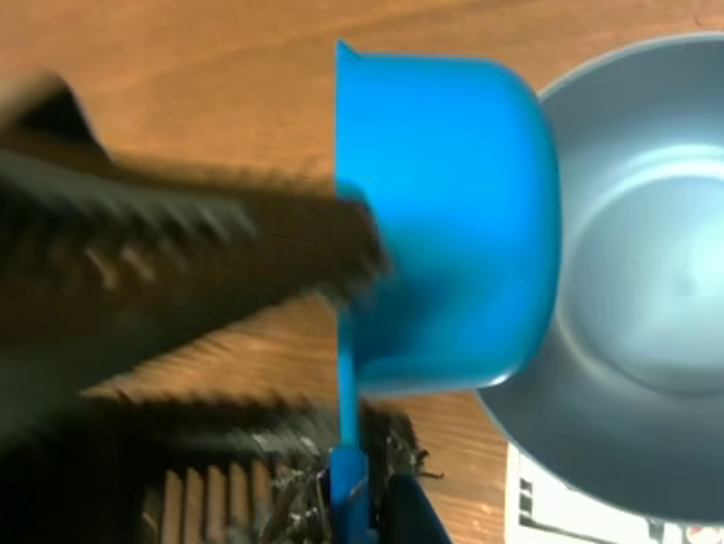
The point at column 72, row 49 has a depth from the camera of 58.0cm.
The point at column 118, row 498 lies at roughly 12.0cm from the camera.
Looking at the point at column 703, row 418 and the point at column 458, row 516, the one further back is the point at column 458, row 516.
